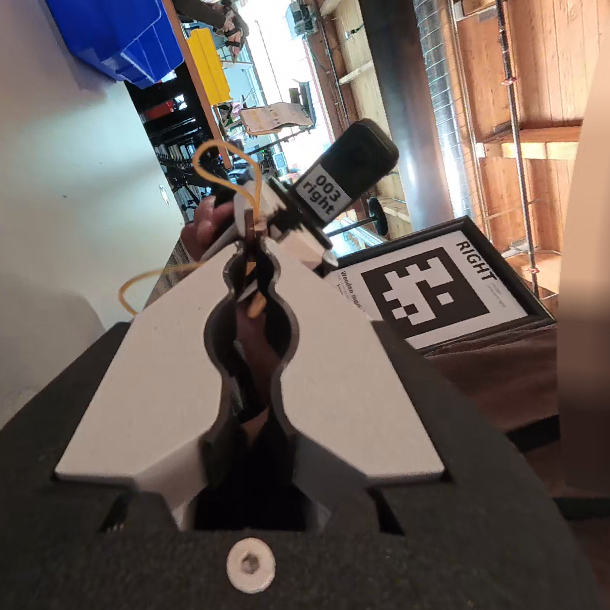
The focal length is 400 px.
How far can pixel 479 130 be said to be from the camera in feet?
14.05

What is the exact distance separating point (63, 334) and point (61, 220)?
86 millimetres

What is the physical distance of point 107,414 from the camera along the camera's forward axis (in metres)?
0.07

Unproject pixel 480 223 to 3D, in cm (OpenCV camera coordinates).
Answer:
(171.2, -83.7, 423.0)

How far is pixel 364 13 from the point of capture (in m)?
3.88

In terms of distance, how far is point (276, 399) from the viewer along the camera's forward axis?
77 mm

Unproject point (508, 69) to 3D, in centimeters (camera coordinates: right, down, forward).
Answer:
(150.7, -178.8, 315.7)

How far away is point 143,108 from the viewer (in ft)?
5.26

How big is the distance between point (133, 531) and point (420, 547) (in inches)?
1.53

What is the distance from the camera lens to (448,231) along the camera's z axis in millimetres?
753

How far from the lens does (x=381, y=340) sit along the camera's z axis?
9.5 cm

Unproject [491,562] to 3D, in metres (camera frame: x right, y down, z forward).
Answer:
(0.024, 0.034, 0.059)

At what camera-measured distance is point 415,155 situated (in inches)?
172.15

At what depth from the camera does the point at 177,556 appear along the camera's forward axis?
0.05 m

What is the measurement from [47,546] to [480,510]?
0.06 metres

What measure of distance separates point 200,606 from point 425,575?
27 millimetres
